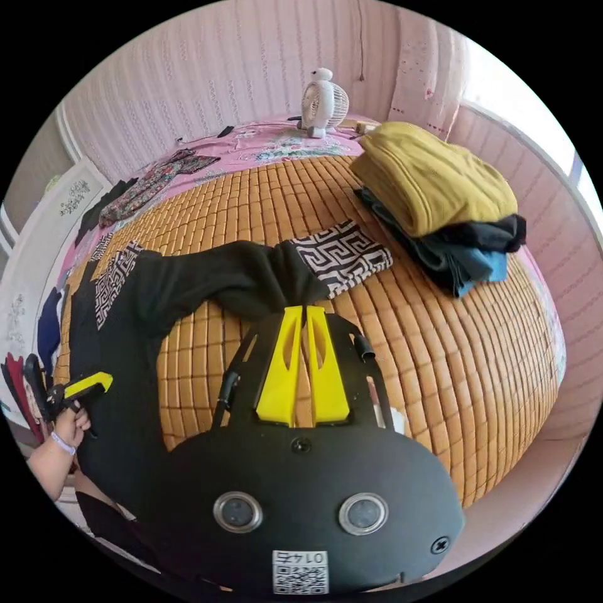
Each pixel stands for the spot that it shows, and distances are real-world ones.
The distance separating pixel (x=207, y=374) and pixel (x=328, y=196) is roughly 336 mm.
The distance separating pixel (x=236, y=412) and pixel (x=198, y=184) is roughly 559 mm.
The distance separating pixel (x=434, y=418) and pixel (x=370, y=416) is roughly 162 mm.
